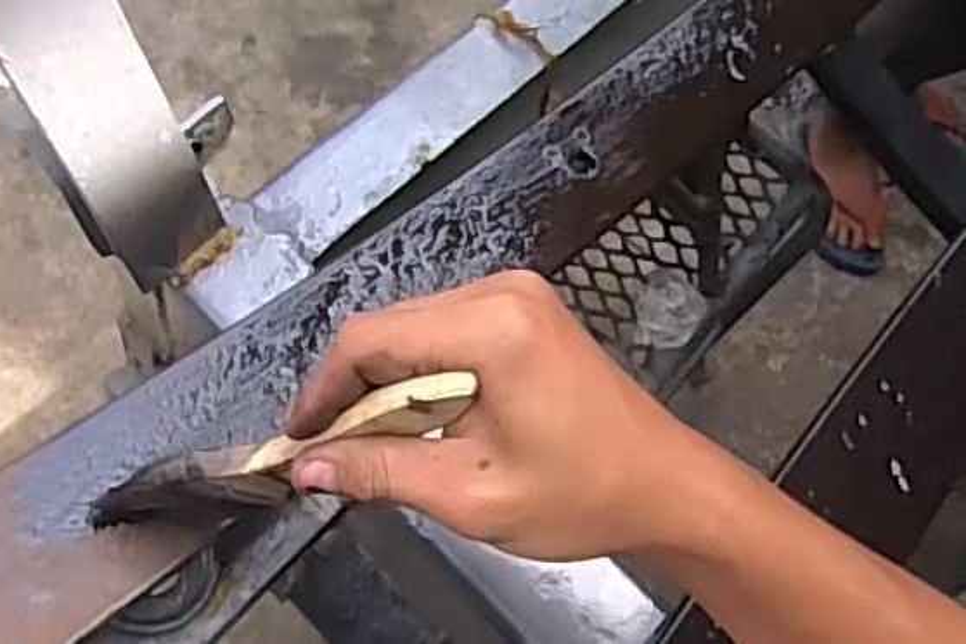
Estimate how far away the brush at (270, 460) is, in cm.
29.8
